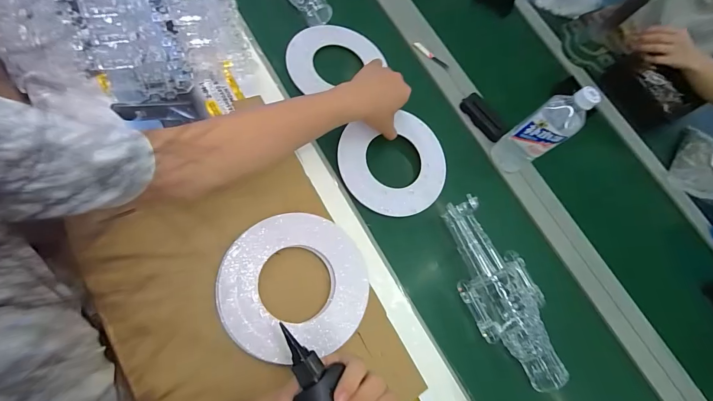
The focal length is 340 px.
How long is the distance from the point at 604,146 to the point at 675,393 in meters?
0.495

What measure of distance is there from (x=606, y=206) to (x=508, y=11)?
0.529 m

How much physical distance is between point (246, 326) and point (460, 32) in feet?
3.106

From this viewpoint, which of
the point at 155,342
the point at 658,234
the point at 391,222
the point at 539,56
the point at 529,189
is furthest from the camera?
the point at 539,56

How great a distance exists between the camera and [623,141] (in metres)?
0.770

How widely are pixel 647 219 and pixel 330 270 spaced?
2.403ft

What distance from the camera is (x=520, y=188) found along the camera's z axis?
0.662 m

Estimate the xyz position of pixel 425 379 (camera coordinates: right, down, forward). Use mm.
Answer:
(96, 249, 474)

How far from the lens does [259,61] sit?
598mm

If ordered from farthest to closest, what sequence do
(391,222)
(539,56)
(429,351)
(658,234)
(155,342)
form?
(539,56), (658,234), (391,222), (429,351), (155,342)

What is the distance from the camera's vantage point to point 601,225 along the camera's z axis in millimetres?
778

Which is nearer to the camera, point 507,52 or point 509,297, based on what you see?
point 509,297

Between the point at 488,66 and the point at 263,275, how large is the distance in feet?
2.792

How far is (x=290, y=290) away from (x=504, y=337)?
318 millimetres

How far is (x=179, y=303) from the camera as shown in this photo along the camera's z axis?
0.463 meters

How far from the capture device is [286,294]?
18.08 inches

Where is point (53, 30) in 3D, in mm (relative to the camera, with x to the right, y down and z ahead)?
(-428, -241, 482)

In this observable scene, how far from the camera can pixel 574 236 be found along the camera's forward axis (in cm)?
64.6

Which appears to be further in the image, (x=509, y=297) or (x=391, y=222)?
(x=391, y=222)

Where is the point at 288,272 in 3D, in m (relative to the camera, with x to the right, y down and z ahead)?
(-0.093, 0.099, 0.469)

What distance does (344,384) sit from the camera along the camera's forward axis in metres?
0.306

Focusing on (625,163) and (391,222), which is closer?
(391,222)

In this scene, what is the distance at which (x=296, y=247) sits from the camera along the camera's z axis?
0.482 meters
